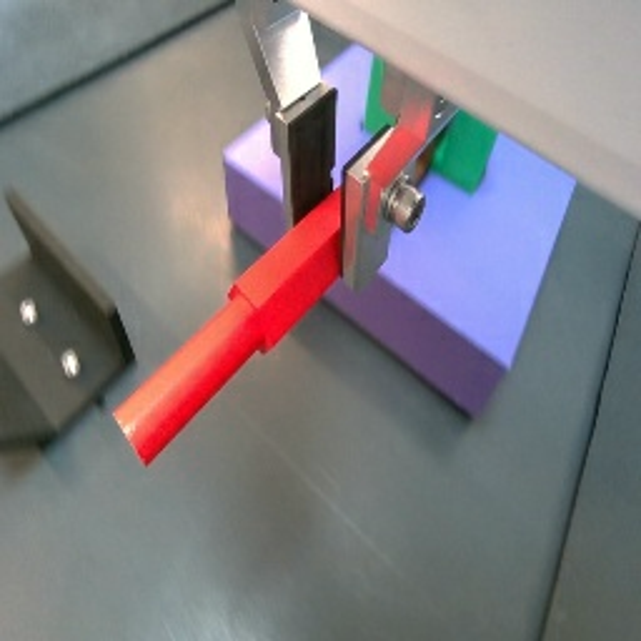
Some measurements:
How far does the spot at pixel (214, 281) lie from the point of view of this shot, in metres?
0.311 metres
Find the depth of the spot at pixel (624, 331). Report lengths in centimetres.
30.3 centimetres
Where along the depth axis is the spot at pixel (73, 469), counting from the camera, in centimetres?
23.5 centimetres
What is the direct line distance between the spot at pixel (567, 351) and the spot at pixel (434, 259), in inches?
5.3 inches
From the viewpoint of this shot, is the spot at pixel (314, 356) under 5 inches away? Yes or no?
no
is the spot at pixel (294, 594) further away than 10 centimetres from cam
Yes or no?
yes
